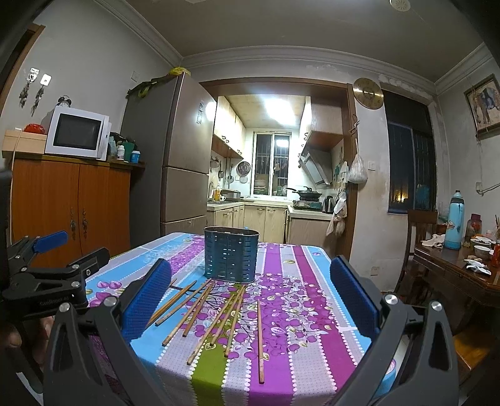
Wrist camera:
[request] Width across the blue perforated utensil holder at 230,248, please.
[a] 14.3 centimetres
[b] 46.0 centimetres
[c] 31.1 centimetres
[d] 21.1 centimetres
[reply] a
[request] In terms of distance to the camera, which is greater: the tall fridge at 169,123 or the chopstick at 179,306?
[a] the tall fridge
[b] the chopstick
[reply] a
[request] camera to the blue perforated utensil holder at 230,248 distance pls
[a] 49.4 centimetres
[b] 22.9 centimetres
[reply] a
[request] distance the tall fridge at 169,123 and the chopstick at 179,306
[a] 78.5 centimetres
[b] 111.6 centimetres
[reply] b
